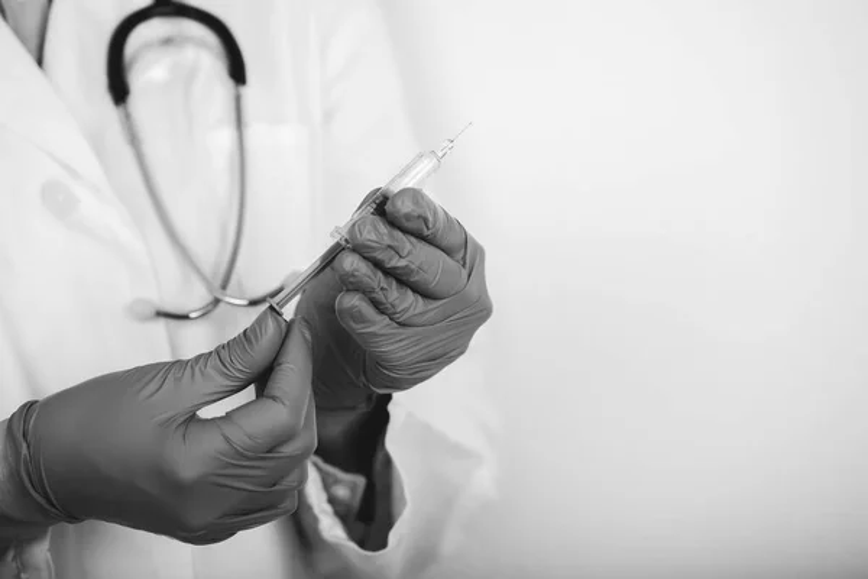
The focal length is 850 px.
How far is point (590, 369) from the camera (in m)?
0.596
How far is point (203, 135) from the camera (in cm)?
51.3
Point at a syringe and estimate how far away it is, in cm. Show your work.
Pixel: (363, 210)
Opposite edges: (272, 307), (472, 123)
Size in the image = √((472 − 272)² + (307 − 123)²) = 272 px
True size ≈ 13.5 cm
Depth = focal length × true size ÷ size in the image = 850 × 13.5 ÷ 272 = 42.2 cm
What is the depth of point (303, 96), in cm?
53.2
